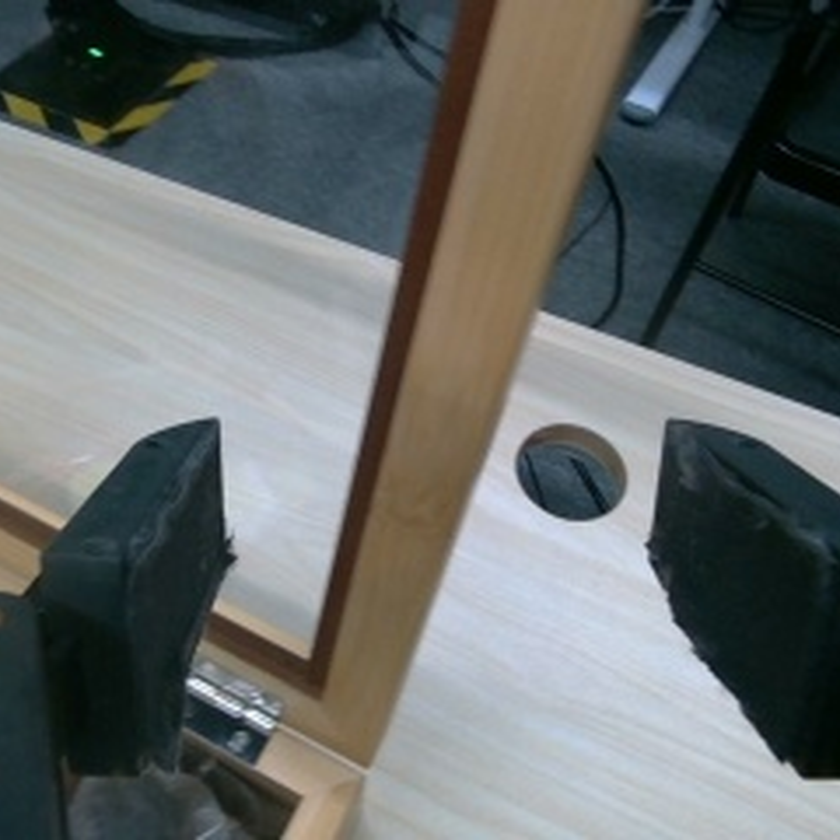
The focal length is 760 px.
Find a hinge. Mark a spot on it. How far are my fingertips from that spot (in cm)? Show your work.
Where the fingertips would meet: pixel (433, 463), depth ≈ 11.2 cm
Hinge: pixel (232, 712), depth ≈ 21.1 cm
Forward = object depth - fingertip depth = 21.1 - 11.2 = 9.9 cm
Right of the fingertips ≈ -4.8 cm
Down from the fingertips ≈ 7.5 cm
Distance = sqrt(forward^2 + right^2 + down^2) = sqrt(9.9^2 + (-4.8)^2 + 7.5^2) = 13.3 cm
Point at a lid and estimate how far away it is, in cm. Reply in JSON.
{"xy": [5, 306], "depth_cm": 38.7}
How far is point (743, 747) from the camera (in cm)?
27.8
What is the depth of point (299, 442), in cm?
34.7
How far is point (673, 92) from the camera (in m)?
1.558
